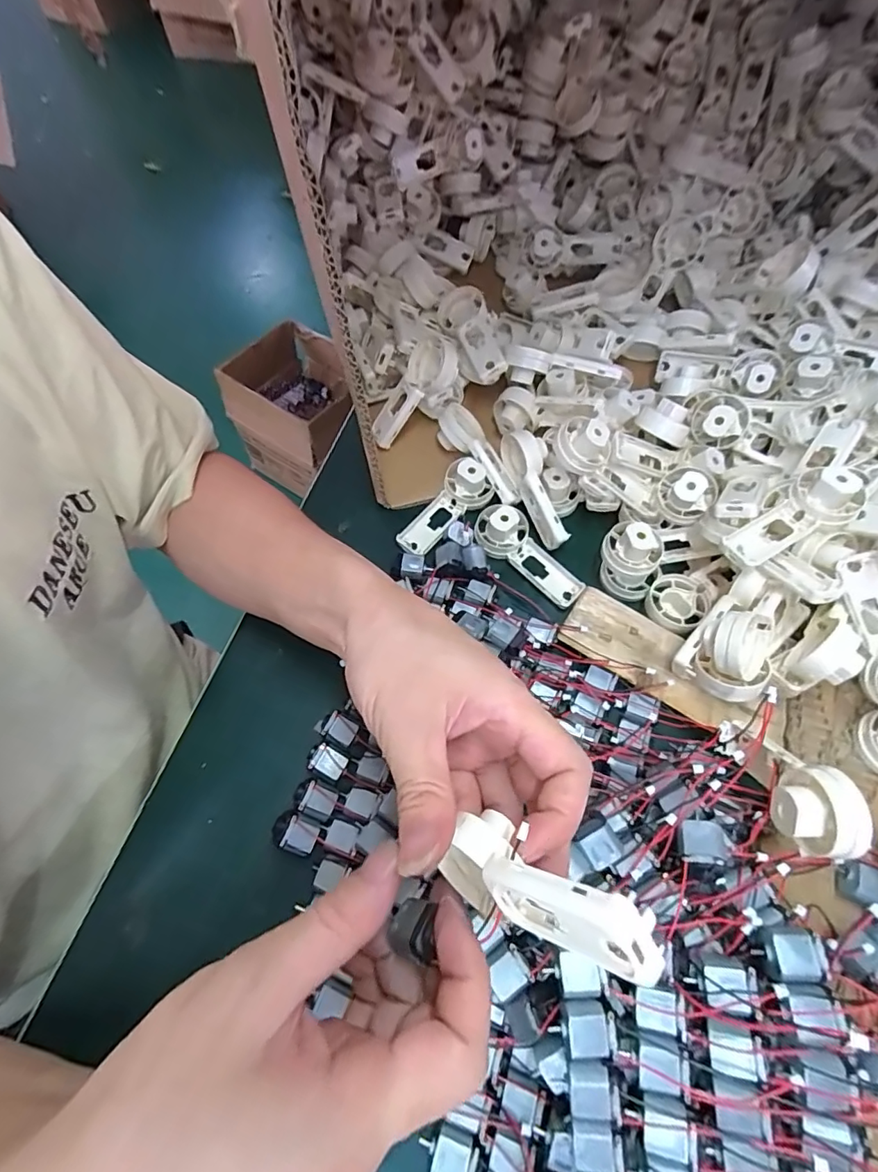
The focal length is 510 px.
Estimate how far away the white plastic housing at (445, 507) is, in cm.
38.9
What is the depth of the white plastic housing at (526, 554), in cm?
37.6
